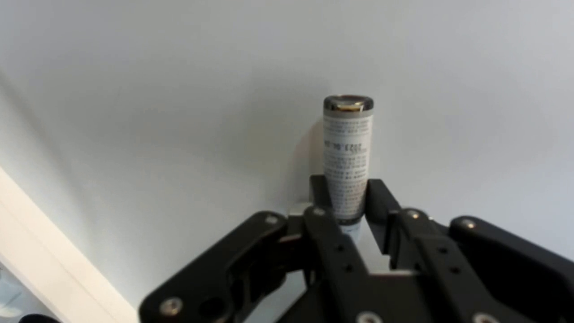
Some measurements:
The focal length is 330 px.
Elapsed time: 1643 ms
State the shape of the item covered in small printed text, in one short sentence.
It is a cylinder.
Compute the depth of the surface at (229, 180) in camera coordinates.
Approx. 7.9 in.
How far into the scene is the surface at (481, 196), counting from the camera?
Approx. 7.3 in.
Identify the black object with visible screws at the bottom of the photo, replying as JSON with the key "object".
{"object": "robot gripper"}
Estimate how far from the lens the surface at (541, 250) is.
Approx. 4.2 in.
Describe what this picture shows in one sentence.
A black gripper holds a small white cylinder with printed text and a shiny metallic end, against a plain pale grey surface.
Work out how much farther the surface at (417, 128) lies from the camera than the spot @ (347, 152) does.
Approx. 1.0 in.
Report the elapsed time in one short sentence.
The elapsed time is 1643 ms.
